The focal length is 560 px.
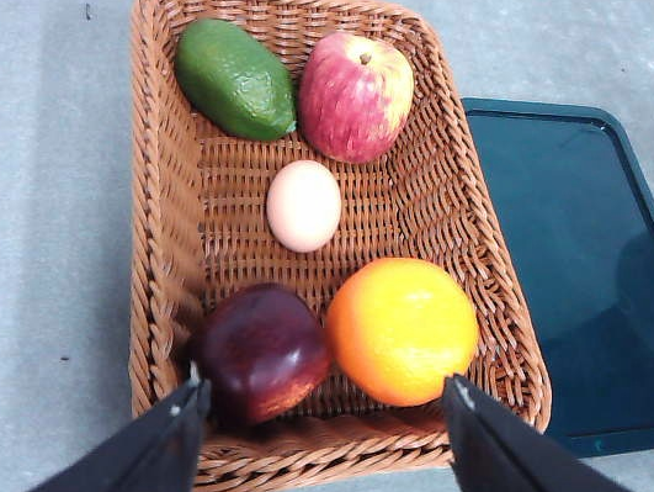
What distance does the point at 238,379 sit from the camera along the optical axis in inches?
9.45

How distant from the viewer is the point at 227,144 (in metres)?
0.363

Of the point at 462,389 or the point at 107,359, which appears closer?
the point at 462,389

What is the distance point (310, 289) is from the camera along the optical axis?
33.0 centimetres

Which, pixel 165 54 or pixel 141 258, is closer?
pixel 141 258

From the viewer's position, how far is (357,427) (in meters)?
0.274

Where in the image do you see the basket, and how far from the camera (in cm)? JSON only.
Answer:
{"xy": [168, 210], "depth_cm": 28.5}

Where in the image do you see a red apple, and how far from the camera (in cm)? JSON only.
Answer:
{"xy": [354, 95], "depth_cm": 32.1}

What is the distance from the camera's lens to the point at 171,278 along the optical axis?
0.885 ft

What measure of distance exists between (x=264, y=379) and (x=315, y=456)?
0.039 metres

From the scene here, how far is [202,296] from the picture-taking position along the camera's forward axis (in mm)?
309

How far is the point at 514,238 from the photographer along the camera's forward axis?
0.395m

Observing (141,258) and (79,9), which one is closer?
(141,258)

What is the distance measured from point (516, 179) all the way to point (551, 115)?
0.255 ft

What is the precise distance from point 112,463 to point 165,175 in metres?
0.221

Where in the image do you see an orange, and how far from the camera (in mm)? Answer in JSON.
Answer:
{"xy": [403, 328], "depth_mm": 264}

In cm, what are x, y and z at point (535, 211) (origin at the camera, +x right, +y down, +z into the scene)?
(15.3, -2.5, 41.1)

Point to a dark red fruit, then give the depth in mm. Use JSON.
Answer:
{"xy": [264, 352], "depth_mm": 242}

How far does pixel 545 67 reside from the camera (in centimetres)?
49.9

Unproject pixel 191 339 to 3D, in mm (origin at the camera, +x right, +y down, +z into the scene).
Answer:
(-63, 44, 260)

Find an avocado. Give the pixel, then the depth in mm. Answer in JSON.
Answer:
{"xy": [234, 78], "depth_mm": 326}

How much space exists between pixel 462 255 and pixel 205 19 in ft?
0.675
